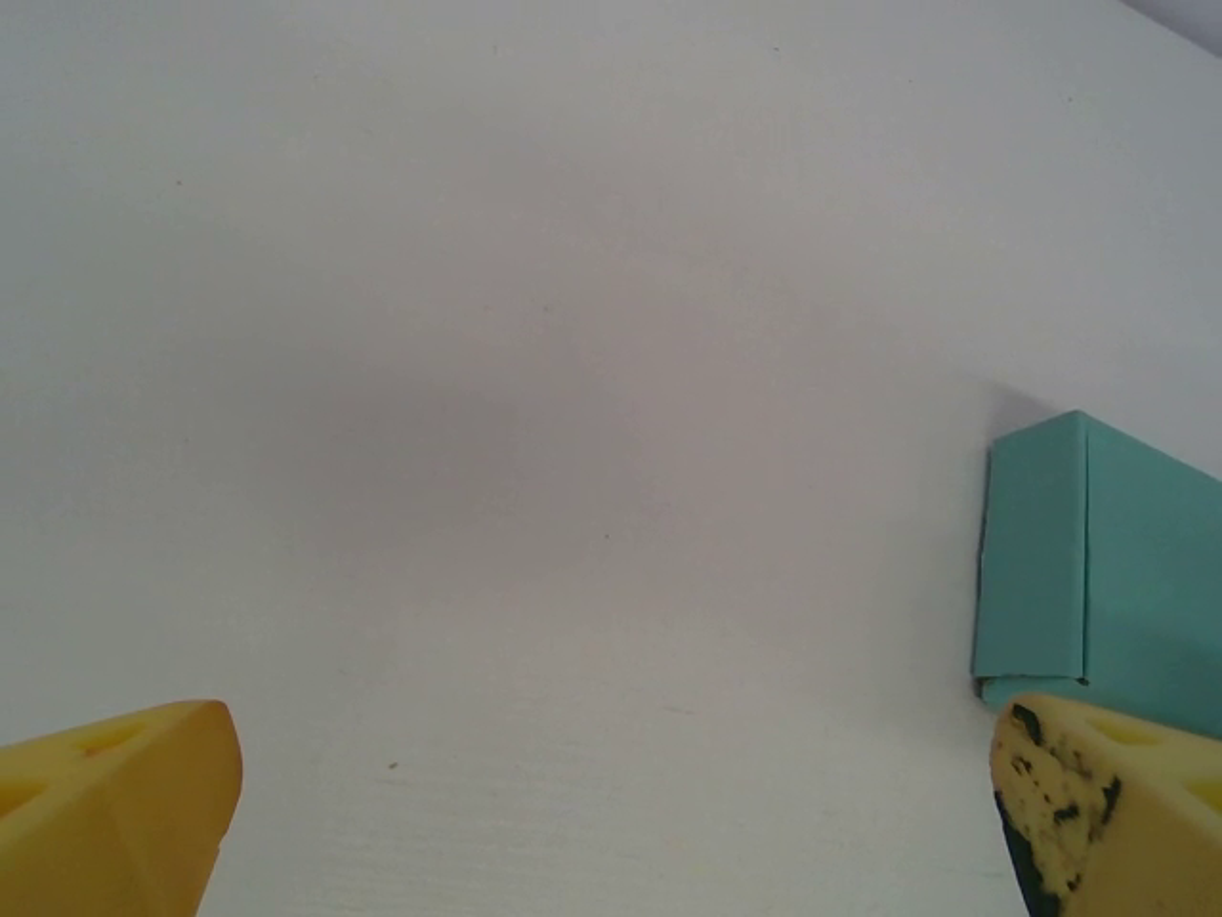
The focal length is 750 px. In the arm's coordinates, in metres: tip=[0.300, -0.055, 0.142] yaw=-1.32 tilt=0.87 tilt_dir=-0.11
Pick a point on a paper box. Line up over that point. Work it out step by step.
Paper box: pixel (1098, 572)
Spot straight below the gripper: (442, 727)
Gap right in the picture: about 0.204 m
Gap up in the picture: about 0.048 m
Picture right, in the arm's axes = (cos(yaw), sin(yaw)) = (cos(-1.32), sin(-1.32)) = (0.248, -0.969)
Picture up, in the arm's axes = (-sin(yaw), cos(yaw)) = (0.969, 0.248)
Move = gap right * picture right + gap up * picture up = 0.204 * (0.248, -0.969) + 0.048 * (0.969, 0.248) = (0.097, -0.186) m
New position = tip + move = (0.300, -0.055) + (0.097, -0.186) = (0.397, -0.241) m
Distance to move = sqrt(0.097^2 + (-0.186)^2) = 0.210 m
Lined up before moving (within 0.02 m)? 0.210 >= 0.02, so no
